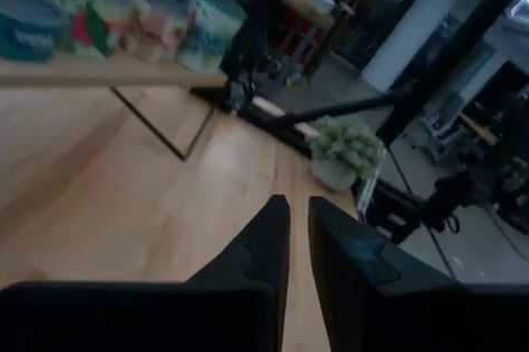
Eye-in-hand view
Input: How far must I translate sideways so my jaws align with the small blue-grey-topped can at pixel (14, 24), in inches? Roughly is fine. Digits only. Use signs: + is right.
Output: -7
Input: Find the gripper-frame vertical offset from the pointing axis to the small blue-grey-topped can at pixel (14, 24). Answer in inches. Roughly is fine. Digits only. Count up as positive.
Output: 2
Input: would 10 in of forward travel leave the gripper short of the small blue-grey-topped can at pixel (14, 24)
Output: no
